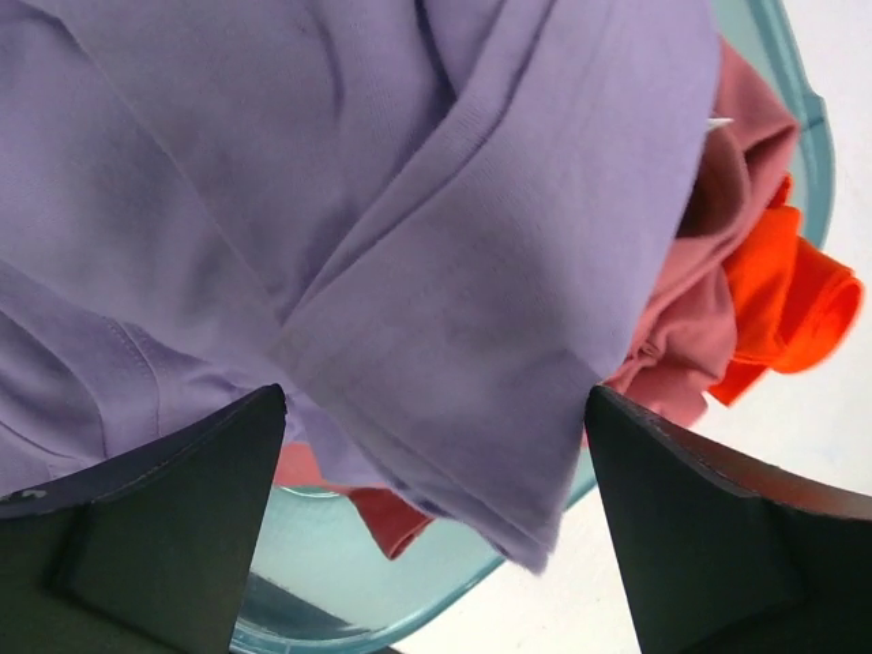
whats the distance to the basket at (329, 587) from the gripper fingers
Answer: Close to 8.9 inches.
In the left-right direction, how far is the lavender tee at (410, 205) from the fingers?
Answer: Something like 0.2 inches left.
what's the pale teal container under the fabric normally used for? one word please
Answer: storage
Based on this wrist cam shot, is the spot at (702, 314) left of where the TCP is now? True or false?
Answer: False.
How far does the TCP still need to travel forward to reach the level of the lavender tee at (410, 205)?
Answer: 0.7 inches along the approach axis.
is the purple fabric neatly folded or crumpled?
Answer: loosely crumpled
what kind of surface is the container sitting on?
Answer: it's on a plain white surface.
